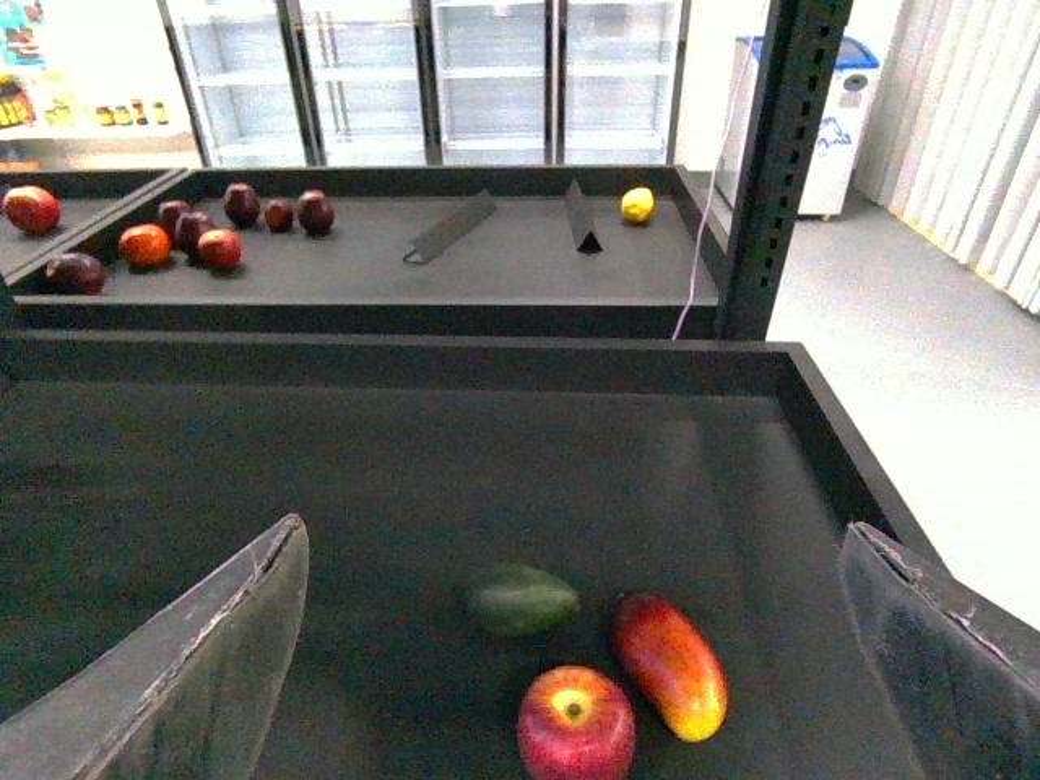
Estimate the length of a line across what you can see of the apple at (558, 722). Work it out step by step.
Real size ≈ 7.8 cm
Edge pixels: (517, 722), (634, 722)
Apparent size = 634 − 517 = 117 px
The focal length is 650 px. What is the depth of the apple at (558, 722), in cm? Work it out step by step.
Depth = focal length × real size / apparent size = 650 × 7.8 / 117 = 43.3 cm
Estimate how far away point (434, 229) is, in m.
1.322
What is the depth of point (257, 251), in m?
1.282
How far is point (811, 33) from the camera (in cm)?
63.7
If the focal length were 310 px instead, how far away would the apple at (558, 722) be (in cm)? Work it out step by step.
Depth = focal length × real size / apparent size = 310 × 7.8 / 117 = 20.7 cm
